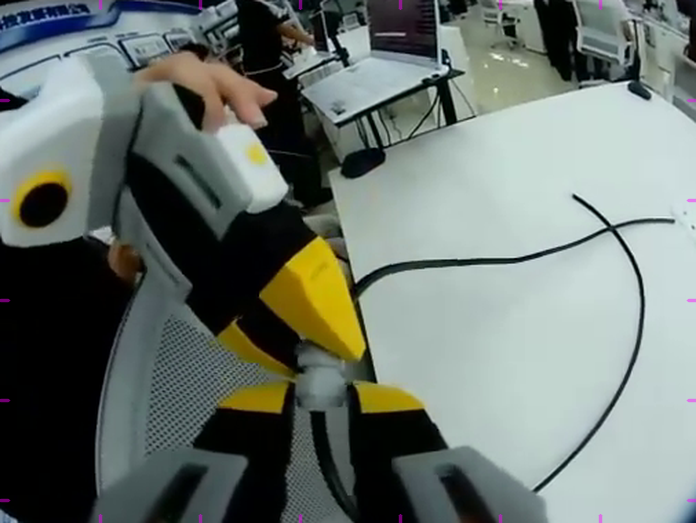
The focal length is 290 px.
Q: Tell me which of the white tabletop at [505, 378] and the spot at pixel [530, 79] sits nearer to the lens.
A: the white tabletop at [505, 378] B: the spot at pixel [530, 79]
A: A
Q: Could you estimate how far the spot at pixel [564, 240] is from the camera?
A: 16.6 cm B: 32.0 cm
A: B
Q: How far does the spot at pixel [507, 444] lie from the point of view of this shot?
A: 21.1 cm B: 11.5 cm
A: A
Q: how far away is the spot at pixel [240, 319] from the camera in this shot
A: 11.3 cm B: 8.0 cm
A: A
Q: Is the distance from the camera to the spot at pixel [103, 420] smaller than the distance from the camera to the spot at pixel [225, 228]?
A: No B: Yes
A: A
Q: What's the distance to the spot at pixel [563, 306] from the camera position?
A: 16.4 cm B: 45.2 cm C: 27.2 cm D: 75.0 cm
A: C
